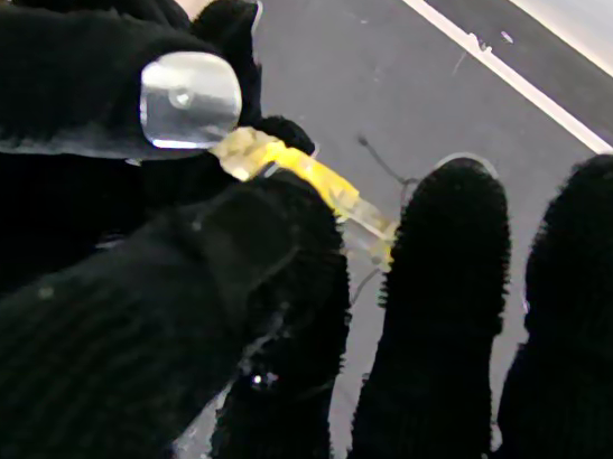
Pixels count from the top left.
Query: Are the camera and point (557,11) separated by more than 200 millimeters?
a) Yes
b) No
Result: a
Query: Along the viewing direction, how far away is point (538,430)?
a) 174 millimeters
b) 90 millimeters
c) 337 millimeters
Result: b
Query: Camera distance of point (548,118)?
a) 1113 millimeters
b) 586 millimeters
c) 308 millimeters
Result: b
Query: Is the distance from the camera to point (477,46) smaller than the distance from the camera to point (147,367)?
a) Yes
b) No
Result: b
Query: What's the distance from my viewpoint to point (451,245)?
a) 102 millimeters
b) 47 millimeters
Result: a
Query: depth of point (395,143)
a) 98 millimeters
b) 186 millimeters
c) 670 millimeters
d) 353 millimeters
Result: c
